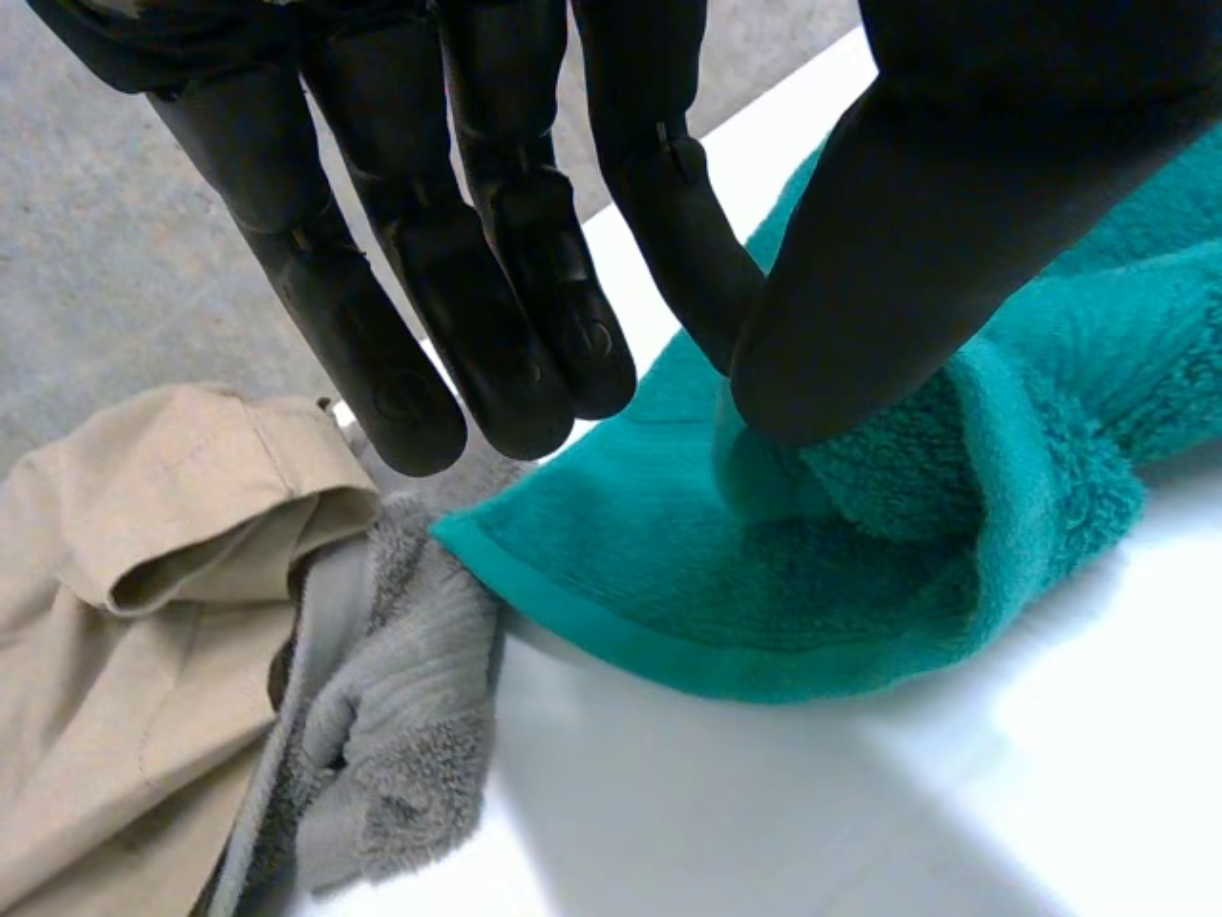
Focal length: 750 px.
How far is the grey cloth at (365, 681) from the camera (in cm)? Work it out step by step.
Physical size ≈ 5.6 cm
Opposite edges: (292, 659), (491, 719)
Size in the image = √((491 - 292)² + (719 - 659)²) = 208 px
Depth = focal length × physical size / size in the image = 750 × 5.6 / 208 = 20.2 cm
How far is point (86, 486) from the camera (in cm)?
22.1
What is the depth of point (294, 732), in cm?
19.1
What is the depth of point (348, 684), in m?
0.196
